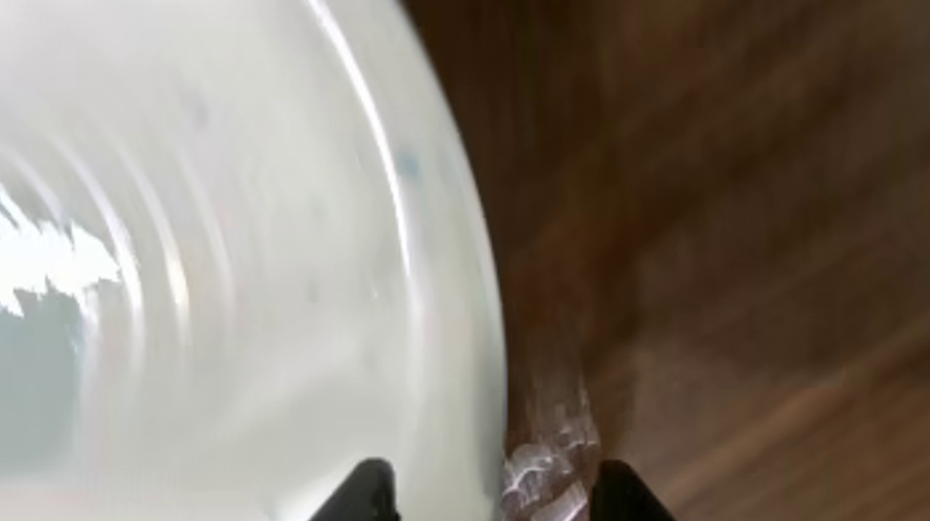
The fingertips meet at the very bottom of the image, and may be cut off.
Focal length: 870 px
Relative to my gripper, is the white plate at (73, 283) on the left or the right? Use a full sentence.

To center on the white plate, the arm must translate left.

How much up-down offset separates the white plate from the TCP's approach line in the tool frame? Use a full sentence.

From the hand camera's perspective, the white plate is offset from the gripper centerline by 9 millimetres up.

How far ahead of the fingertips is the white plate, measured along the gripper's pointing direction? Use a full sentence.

Along where the gripper points, the separation between its tips and the white plate is 31 millimetres.

